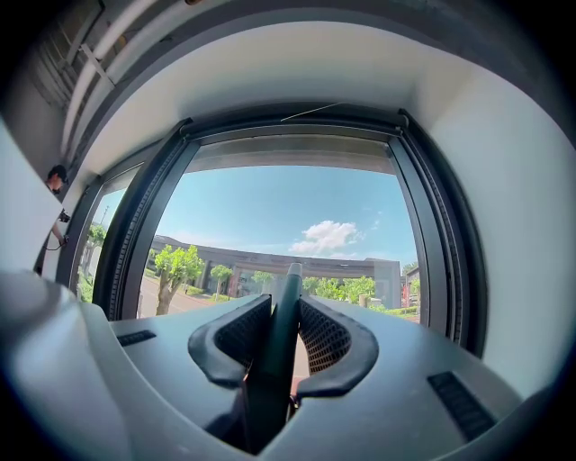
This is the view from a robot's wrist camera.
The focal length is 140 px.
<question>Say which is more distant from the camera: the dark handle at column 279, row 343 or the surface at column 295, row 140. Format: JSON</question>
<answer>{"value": "surface at column 295, row 140"}</answer>
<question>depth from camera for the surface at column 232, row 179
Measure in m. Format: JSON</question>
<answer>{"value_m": 0.423}</answer>
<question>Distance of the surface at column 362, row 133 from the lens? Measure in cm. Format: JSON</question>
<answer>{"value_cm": 36.5}</answer>
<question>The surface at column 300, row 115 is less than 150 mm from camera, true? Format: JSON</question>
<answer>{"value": false}</answer>
